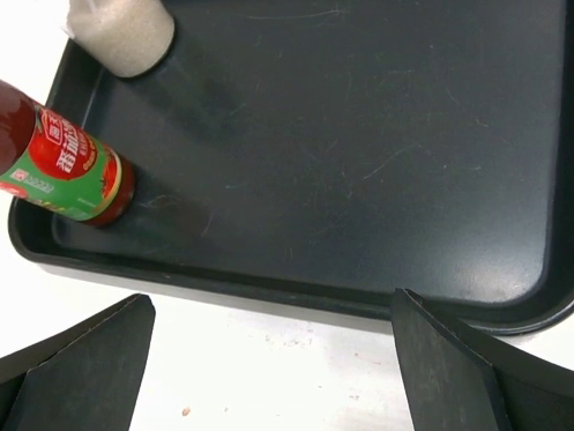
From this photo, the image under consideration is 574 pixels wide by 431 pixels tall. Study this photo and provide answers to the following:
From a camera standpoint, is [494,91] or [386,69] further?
[386,69]

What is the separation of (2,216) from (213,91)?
7.55 inches

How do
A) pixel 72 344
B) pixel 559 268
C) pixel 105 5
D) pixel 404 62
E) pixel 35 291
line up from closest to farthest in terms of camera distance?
pixel 72 344 → pixel 559 268 → pixel 404 62 → pixel 105 5 → pixel 35 291

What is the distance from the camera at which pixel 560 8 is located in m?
0.24

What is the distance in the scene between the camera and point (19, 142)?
0.23 m

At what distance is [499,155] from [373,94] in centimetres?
7.8

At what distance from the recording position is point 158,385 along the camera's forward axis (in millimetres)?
252

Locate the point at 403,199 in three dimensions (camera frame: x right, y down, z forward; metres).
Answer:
(0.061, -0.008, 0.237)

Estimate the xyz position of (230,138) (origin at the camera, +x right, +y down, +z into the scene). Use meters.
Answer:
(-0.036, -0.049, 0.291)

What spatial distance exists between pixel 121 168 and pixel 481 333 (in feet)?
0.82

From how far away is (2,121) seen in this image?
22.0cm

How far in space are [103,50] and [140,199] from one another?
10.6 cm

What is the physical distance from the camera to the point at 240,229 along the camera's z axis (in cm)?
26.6

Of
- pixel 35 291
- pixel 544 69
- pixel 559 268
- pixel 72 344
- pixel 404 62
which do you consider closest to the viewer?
pixel 72 344

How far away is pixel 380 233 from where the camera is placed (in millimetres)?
235

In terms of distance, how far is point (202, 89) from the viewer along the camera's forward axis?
31.3 cm

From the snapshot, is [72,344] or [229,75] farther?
[229,75]

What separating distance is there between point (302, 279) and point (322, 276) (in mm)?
12

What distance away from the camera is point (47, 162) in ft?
0.80

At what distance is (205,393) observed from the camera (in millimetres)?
241

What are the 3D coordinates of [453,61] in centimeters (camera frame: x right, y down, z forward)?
(9.1, -8.4, 25.4)

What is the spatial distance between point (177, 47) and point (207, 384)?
0.773ft
